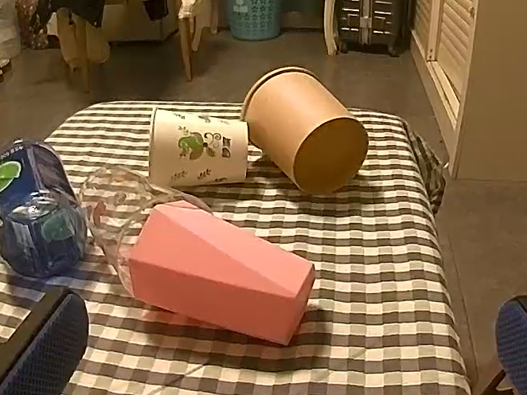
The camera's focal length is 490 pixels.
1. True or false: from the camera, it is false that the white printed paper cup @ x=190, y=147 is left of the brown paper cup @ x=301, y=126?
false
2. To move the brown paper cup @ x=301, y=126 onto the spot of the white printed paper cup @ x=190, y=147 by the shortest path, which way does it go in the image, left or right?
left
